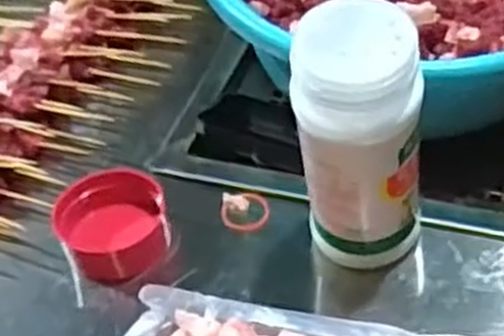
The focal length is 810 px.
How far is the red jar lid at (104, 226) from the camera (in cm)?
49.2
